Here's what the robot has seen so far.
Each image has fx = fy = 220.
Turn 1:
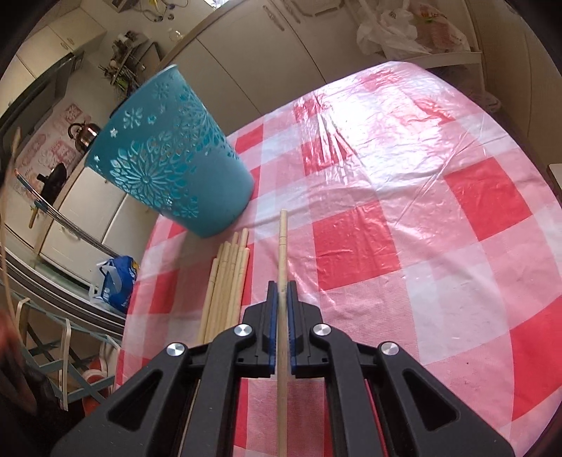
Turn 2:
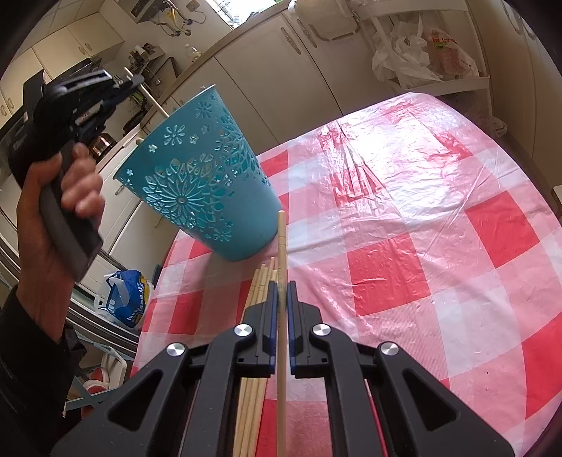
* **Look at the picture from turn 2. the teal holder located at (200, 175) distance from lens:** 158 mm
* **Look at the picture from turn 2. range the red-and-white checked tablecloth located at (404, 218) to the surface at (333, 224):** 67 mm
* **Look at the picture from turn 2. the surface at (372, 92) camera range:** 700 mm
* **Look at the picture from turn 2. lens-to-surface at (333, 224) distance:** 200 mm
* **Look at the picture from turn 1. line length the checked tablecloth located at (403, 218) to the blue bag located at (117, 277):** 863 mm
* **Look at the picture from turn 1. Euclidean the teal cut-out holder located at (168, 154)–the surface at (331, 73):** 879 mm
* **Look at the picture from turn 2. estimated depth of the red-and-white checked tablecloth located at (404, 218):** 161 mm
